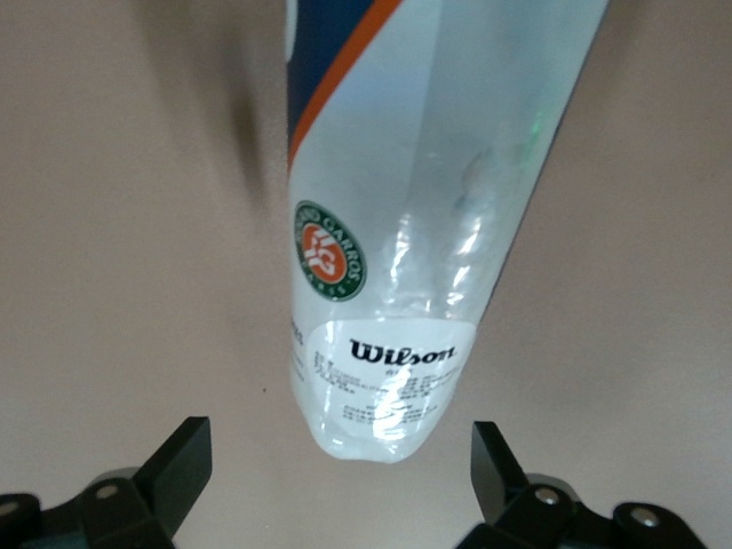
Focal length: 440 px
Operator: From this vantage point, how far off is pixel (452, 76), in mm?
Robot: 84 millimetres.
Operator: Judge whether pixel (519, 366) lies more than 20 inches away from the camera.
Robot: Nope
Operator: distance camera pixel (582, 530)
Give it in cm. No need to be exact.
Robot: It's about 10 centimetres away.
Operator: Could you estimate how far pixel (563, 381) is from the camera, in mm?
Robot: Its depth is about 273 millimetres.
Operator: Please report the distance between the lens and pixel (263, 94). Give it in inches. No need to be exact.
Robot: Around 6 inches.
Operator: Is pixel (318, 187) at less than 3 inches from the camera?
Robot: Nope
